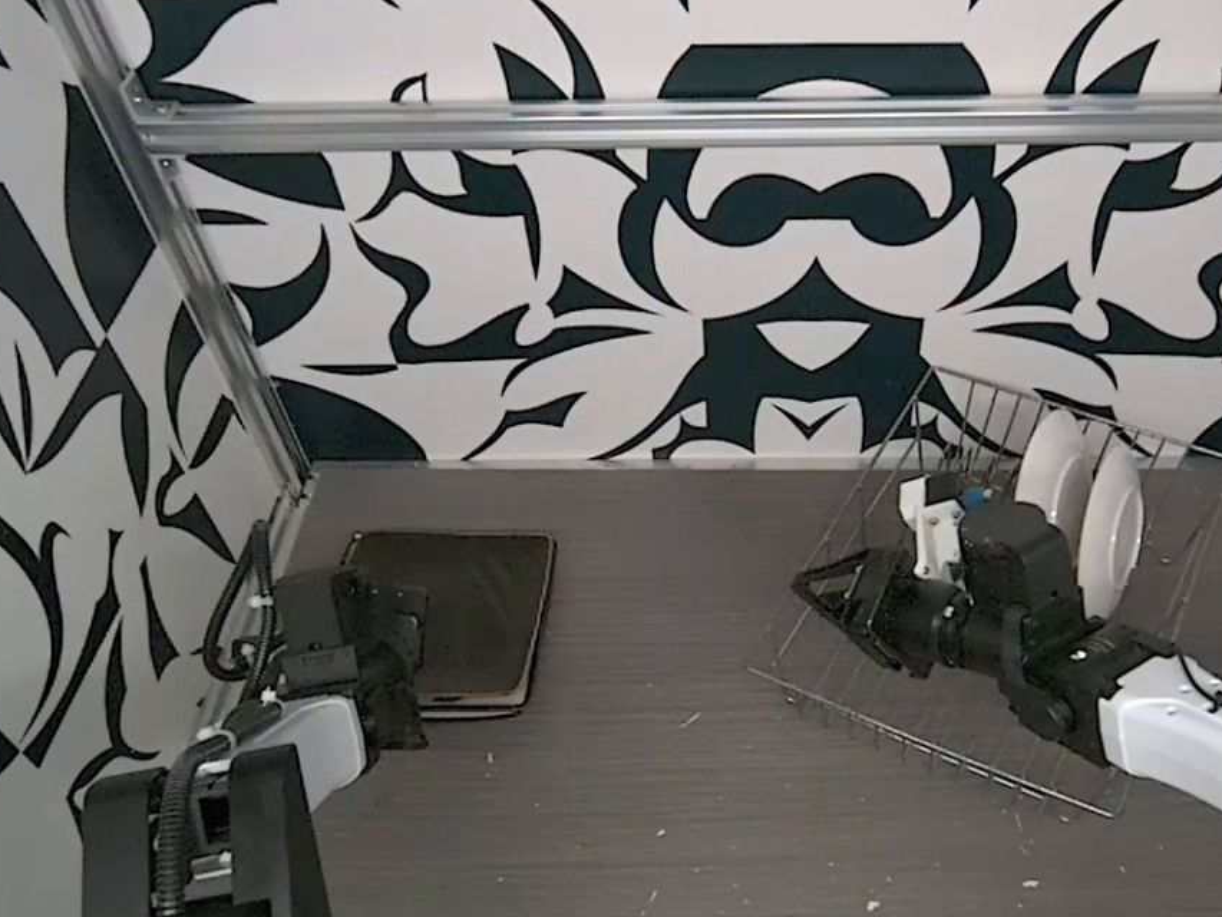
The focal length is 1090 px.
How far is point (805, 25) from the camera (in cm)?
92.0
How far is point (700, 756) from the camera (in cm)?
101.2
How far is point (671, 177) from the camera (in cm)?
102.7
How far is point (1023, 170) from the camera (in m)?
1.023
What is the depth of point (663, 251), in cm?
109.3
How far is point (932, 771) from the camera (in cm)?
96.0
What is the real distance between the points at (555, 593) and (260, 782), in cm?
62.5
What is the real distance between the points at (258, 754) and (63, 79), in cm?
70.8
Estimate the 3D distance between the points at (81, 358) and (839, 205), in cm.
68.0
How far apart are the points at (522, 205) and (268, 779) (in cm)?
70.0
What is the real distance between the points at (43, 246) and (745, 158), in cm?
58.8
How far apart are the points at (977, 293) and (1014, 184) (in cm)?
12.7
